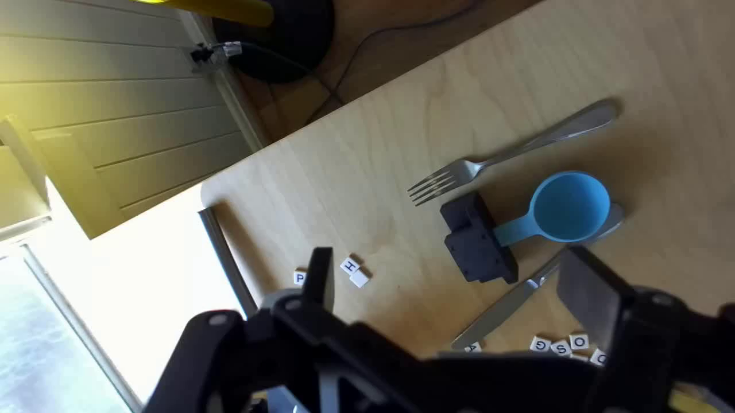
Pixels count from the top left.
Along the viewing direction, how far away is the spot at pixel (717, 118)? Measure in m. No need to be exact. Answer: around 0.38m
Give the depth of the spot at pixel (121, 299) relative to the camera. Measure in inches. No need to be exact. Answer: around 25in
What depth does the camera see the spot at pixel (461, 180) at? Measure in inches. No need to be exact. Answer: around 18in
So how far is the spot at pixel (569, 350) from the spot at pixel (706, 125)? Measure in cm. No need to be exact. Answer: around 27cm
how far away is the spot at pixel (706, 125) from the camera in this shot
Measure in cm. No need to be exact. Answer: around 38cm
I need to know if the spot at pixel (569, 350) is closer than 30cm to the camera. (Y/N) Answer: N
